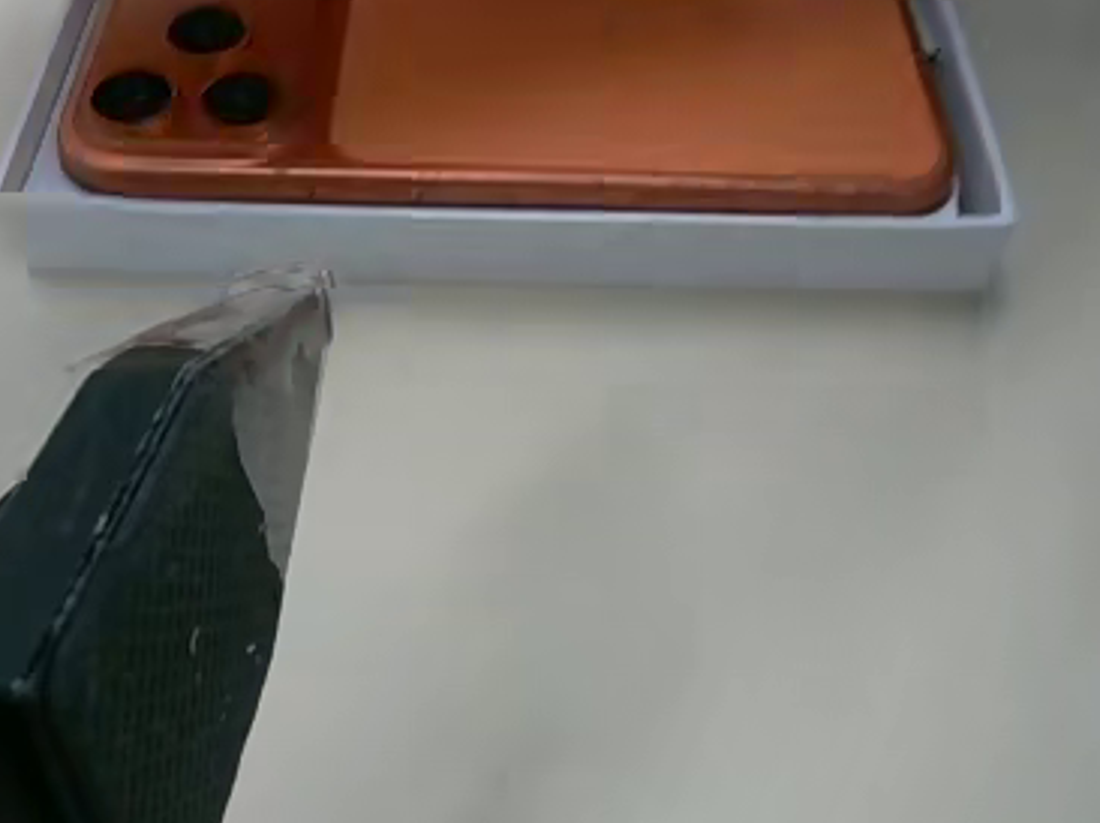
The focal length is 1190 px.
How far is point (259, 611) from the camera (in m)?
0.083
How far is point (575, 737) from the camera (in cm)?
15.9
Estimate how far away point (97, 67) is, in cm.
21.4
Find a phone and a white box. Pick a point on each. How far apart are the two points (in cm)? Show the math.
Phone: pixel (275, 58), depth: about 21.6 cm
White box: pixel (79, 226), depth: about 19.8 cm
Difference across the image: about 4.2 cm
Depth difference = 21.6 - 19.8 = 1.8 cm
Distance = sqrt(difference across the image^2 + depth difference^2) = sqrt(4.2^2 + 1.8^2) = 4.6 cm
